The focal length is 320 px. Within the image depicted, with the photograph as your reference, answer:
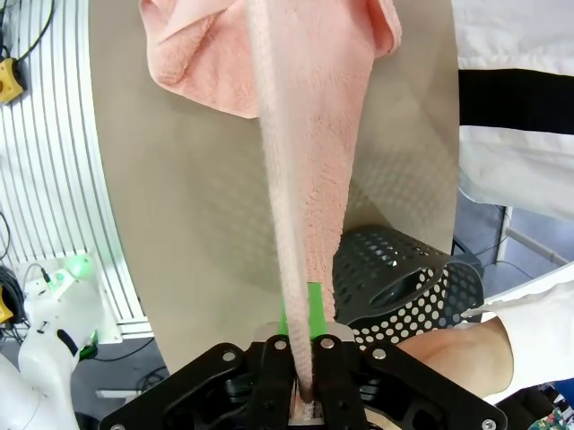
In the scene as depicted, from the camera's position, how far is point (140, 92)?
40.5cm

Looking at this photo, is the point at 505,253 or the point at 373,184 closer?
the point at 373,184

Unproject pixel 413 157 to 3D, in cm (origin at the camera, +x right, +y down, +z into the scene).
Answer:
(20.7, -10.4, 51.1)

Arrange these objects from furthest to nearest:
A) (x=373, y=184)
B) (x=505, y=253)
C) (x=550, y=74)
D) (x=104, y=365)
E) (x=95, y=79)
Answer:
(x=505, y=253) > (x=104, y=365) > (x=373, y=184) > (x=95, y=79) > (x=550, y=74)

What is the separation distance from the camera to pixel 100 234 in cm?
59.3

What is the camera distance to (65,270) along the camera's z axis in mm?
587

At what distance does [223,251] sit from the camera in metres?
0.508

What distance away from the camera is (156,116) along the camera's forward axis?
1.383 feet

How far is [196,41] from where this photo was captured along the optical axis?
0.357m

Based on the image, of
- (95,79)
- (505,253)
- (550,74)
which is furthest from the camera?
(505,253)

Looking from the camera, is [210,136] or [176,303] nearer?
[210,136]

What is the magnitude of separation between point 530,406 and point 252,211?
2438mm

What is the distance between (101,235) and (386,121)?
1.925ft

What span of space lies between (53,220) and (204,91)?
45.0 cm

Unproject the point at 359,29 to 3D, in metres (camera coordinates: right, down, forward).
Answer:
(0.093, -0.256, 0.377)

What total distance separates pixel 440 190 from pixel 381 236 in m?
0.172

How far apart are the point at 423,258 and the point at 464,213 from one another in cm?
151.7

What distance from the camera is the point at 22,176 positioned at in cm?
51.8

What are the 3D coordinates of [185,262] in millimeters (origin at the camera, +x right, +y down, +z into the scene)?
(-170, 71, 502)

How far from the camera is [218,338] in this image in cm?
56.3

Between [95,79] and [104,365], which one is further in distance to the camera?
[104,365]

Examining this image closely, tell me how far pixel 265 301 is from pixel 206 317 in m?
0.109

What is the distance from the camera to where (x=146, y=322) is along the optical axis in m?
0.680
